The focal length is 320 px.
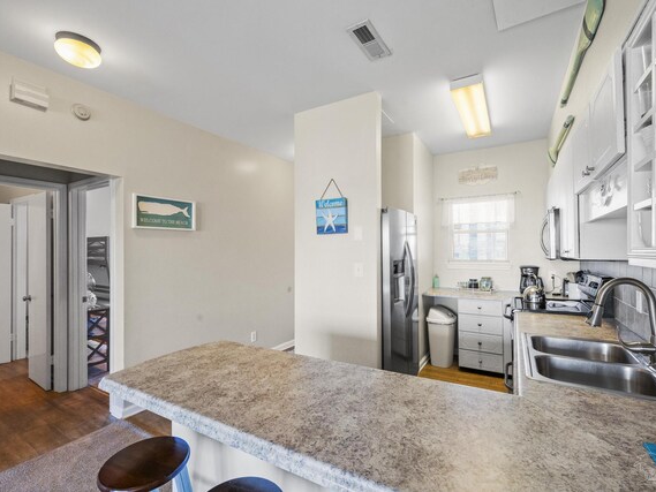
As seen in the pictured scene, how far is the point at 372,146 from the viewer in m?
2.64

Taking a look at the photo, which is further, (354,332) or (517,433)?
(354,332)

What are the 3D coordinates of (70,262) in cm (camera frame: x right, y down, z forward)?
(-262, 16, 326)

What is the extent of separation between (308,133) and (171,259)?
1.79 metres

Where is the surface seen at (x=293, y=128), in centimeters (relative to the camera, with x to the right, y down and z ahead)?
(-37, -127, 343)

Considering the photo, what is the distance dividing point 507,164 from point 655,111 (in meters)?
3.54

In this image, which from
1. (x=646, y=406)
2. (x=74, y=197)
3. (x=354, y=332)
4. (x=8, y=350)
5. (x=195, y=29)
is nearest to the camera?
(x=646, y=406)

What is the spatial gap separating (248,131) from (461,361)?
11.7 feet

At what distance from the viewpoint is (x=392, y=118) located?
3.14 metres

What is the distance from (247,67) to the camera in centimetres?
230

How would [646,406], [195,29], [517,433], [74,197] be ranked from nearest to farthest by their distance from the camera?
[517,433], [646,406], [195,29], [74,197]

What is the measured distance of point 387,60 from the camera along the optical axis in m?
2.21

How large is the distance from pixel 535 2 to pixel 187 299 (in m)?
3.47

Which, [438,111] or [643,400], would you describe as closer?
[643,400]

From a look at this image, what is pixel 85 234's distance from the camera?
3.40 metres

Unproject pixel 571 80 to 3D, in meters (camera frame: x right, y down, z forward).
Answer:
(1.68, -1.15, 2.19)

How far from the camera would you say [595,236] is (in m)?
1.78

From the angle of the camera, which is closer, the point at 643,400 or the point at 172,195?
the point at 643,400

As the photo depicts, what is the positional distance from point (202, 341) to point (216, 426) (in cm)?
281

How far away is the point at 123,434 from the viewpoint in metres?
2.48

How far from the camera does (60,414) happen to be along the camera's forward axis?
2.77 m

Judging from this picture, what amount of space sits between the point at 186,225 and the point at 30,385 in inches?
93.3

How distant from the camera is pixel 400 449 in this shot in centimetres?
68
